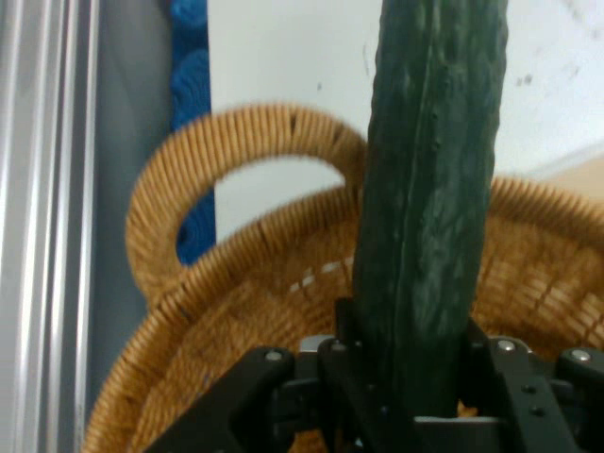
- Which is the far one, pixel (517,98) or pixel (285,428)? Reply in plain English.
- From the camera's viewpoint, the farther of pixel (517,98) and pixel (285,428) is pixel (517,98).
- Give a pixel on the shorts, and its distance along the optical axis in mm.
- I can't tell, because I don't see any shorts.
- does pixel (520,102) sit further than 200 mm away from the lens
- Yes.
- Do you have the cucumber in sight?
- Yes.
